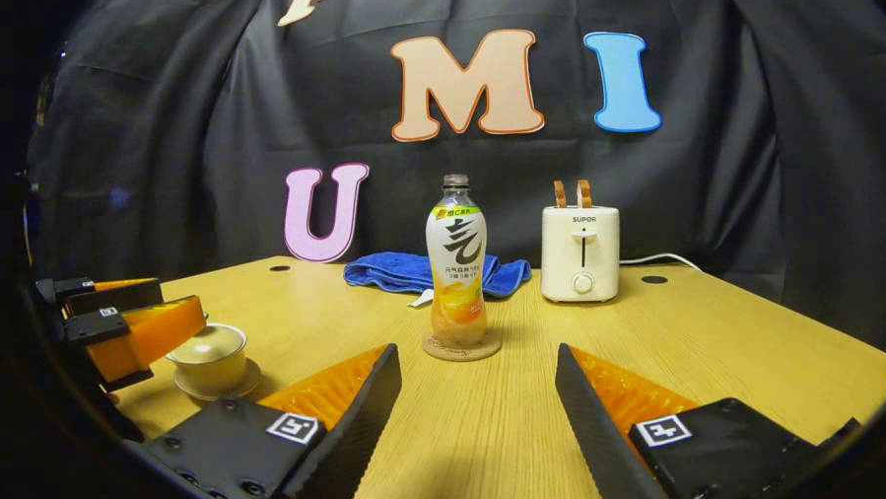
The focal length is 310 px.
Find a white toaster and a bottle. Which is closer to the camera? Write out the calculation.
White toaster: at (579, 253), depth ~ 42.2 cm
Bottle: at (457, 267), depth ~ 27.8 cm
Compare the depths: 27.8 < 42.2
Closer: bottle
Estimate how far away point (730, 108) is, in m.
0.530
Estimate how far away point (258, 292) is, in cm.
42.9
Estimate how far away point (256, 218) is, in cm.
75.9
